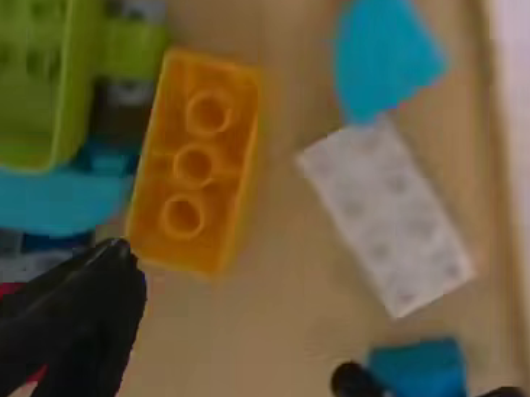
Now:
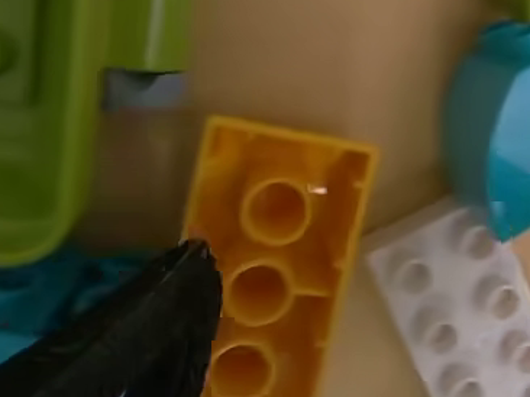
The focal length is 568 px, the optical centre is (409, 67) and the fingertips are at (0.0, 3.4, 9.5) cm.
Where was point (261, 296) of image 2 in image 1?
[196, 169]
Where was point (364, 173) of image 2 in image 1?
[260, 84]
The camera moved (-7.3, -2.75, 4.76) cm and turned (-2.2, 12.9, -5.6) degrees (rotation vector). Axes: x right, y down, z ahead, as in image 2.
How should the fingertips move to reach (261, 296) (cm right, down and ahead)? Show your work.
Same point in image 1: (196, 169)
Lens distortion: small
With the camera's turn undone = (196, 169) rotated by (2.2, -12.9, 5.6) degrees = (26, 127)
Parallax in x = 26 - 261 = -235 px
Pixels from centre = 26 - 409 = -383 px
Depth = (focal length * move right - pixels from centre * move ahead) / parallax = (568 * (-7.3) - (-383) * 4.76) / (-235) = (-4146.4 - (-1823.08)) / (-235) = -2323.32 / (-235) = 9.9 cm
Right of the camera = (x - centre x) * depth / focal length = (261 - 409) * 9.9 / 568 = -2.6 cm
Down from the camera = (y - centre y) * depth / focal length = (296 - 67) * 9.9 / 568 = 4.0 cm
Offset = (right, down, depth) - fingertips = (-2.6, 4.0, 9.9) - (0.0, 3.4, 9.5) = (-2.6, 0.6, 0.4) cm
Between the fingers? maybe
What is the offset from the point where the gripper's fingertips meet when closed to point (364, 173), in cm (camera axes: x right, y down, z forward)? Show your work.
Same point in image 1: (260, 84)
Lens distortion: small
With the camera's turn undone = (260, 84) rotated by (2.2, -12.9, 5.6) degrees = (112, 40)
Parallax in x = 112 - 364 = -252 px
Pixels from centre = 112 - 409 = -297 px
Depth = (focal length * move right - pixels from centre * move ahead) / parallax = (568 * (-7.3) - (-297) * 4.76) / (-252) = (-4146.4 - (-1413.72)) / (-252) = -2732.68 / (-252) = 10.8 cm
Right of the camera = (x - centre x) * depth / focal length = (364 - 409) * 10.8 / 568 = -0.9 cm
Down from the camera = (y - centre y) * depth / focal length = (173 - 67) * 10.8 / 568 = 2.0 cm
Offset = (right, down, depth) - fingertips = (-0.9, 2.0, 10.8) - (0.0, 3.4, 9.5) = (-0.9, -1.4, 1.3) cm
Between the fingers? no
